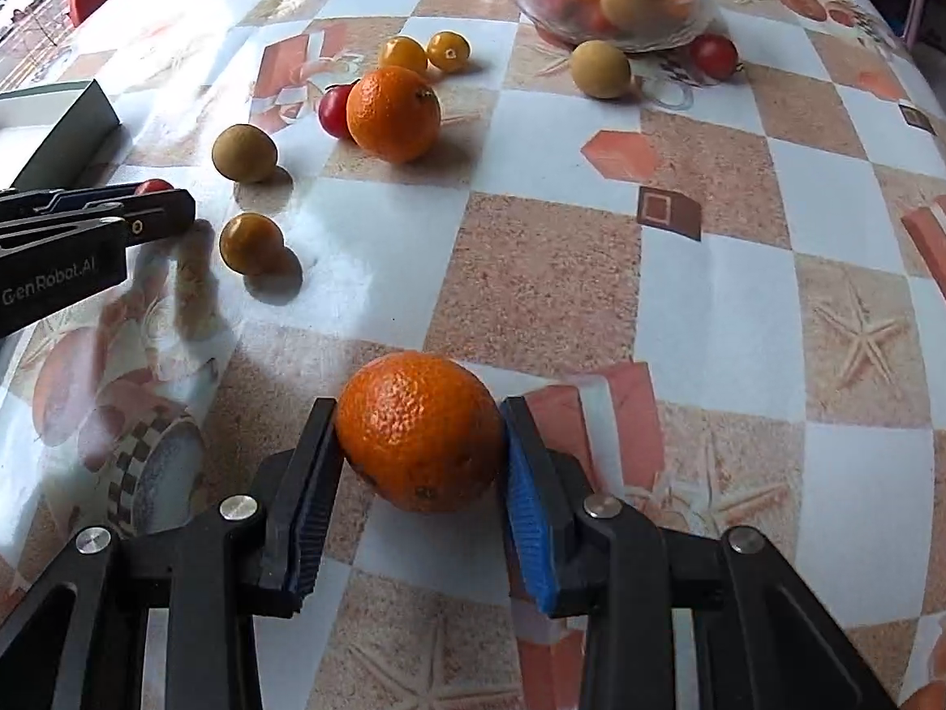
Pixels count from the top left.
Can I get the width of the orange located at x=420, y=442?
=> 3.3 cm
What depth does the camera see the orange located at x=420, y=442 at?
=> 9.3 cm
